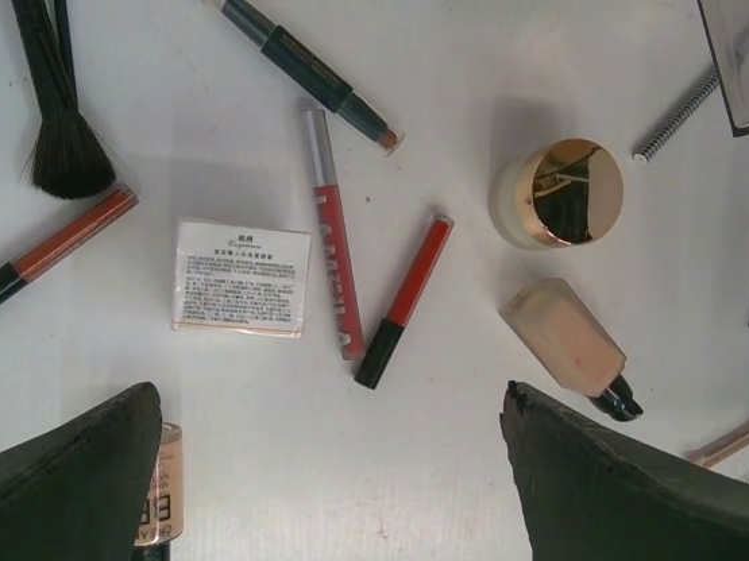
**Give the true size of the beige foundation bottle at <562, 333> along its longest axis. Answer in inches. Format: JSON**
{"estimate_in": 4.0}

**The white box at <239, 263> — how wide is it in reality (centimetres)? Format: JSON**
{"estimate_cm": 5.6}

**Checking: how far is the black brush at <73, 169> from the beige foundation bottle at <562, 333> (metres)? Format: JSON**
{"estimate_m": 0.264}

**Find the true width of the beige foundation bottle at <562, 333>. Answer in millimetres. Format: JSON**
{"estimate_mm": 37}

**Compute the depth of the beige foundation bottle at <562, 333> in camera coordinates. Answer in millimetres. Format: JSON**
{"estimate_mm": 321}

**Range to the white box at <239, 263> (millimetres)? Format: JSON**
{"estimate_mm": 251}

